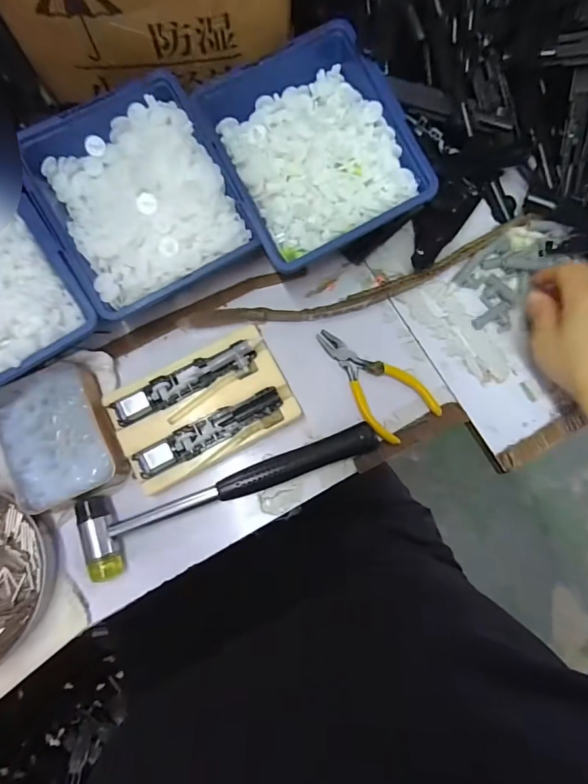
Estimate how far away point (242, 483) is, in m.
0.305
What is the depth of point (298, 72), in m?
0.309
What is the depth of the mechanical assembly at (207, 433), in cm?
31.6
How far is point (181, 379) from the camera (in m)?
0.319
